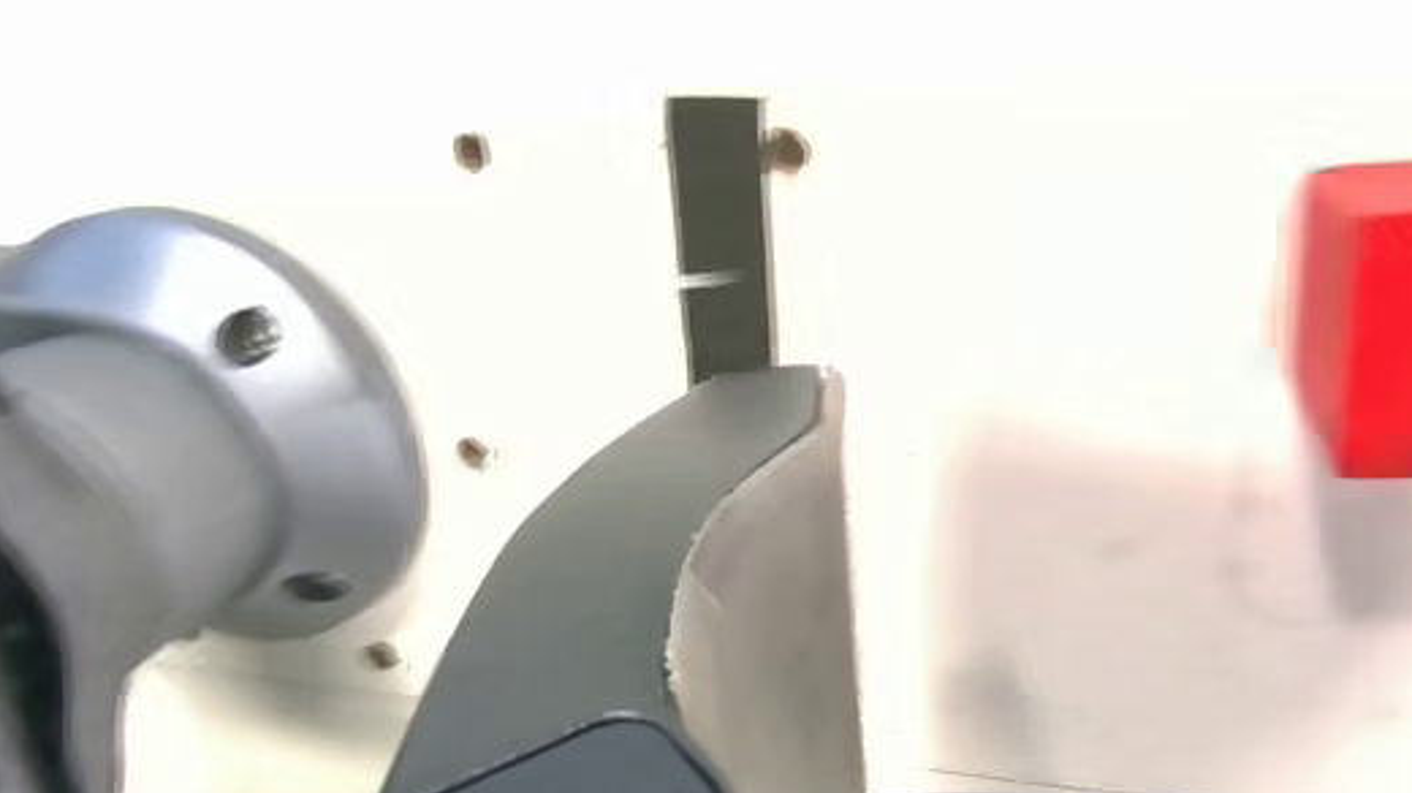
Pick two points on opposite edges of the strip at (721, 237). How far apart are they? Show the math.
Real size ≈ 1.8 cm
Edge pixels: (677, 241), (767, 233)
Size in the image = √((767 − 677)² + (241 − 233)²) = 90 px
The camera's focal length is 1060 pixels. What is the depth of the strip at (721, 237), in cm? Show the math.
Distance from the camera = focal length × real size / size in the image = 1060 × 1.8 / 90 = 21.2 cm
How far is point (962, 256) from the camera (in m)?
0.20
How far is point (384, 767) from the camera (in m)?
0.29
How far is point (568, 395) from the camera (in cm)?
22.9
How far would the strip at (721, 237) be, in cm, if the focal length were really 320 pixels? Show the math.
Distance from the camera = focal length × real size / size in the image = 320 × 1.8 / 90 = 6.4 cm
